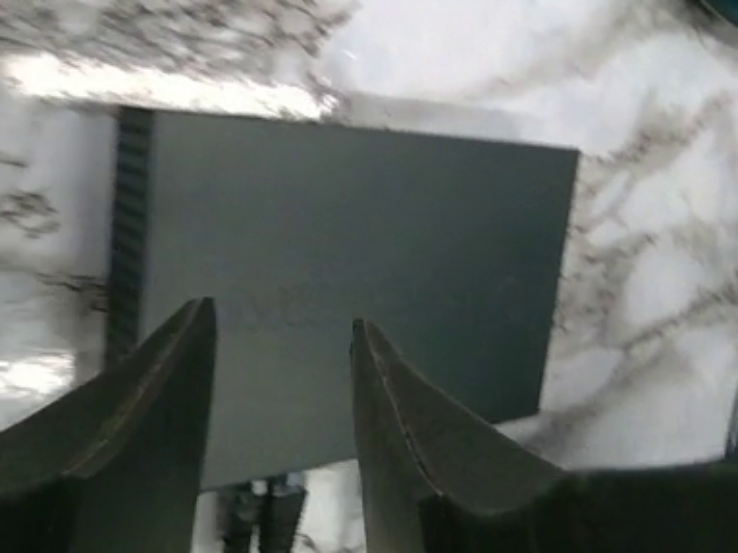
Estimate the real-world distance between the surface at (131, 126) and the surface at (209, 498). 11.8 cm or so.
What distance is there between the surface at (56, 191) and the surface at (64, 513)? Just about 13.9 cm.
does the camera sit more than 50 cm from the surface at (209, 498)
Reply YES or NO. NO
depth from camera for the surface at (334, 241) Close to 20.7 cm.
How far away does the surface at (64, 476) sit from the point where this was shot? The camera is 7.2 cm from the surface at (64, 476).
distance camera the surface at (131, 126) I'd estimate 17.6 cm.
Compute the norm of the vector from the surface at (334, 241) to the surface at (26, 365). About 8.6 cm apart.
